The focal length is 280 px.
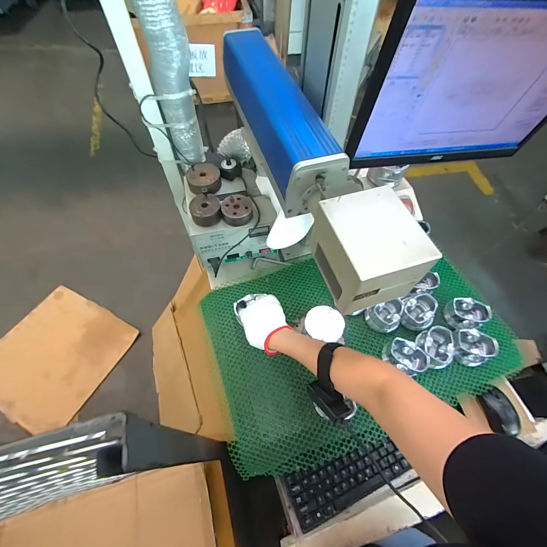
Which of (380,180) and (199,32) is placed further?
(199,32)

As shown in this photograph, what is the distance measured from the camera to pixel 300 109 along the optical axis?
457 mm

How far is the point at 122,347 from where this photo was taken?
138.6 centimetres

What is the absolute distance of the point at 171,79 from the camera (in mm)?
590

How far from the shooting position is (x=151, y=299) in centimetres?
167.5

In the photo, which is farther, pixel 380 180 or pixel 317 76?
pixel 380 180

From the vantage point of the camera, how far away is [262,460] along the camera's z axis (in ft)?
1.791

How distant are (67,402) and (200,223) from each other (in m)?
1.191

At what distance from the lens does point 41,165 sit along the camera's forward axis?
2068 millimetres

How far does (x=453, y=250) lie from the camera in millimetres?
2042

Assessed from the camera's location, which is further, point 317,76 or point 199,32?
point 199,32

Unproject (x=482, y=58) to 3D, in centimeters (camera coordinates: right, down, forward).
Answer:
(34.1, -35.0, 46.3)

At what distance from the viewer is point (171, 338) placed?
1.188 metres

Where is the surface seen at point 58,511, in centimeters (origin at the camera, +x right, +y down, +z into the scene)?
(-58.5, 64.7, 77.4)

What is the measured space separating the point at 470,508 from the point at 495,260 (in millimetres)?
2029

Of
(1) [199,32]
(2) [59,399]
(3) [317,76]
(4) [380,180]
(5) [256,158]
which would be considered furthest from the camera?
(1) [199,32]

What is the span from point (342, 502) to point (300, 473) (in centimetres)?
9.7

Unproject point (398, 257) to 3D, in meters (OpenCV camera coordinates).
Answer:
(0.131, -0.017, 0.297)

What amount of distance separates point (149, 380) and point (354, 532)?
1.059 m

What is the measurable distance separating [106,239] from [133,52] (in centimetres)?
135.3

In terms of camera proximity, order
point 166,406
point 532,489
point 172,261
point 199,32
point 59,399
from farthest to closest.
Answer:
point 199,32 > point 172,261 > point 59,399 > point 166,406 > point 532,489

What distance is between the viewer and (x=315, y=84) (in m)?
0.489

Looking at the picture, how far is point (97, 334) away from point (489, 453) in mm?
1580
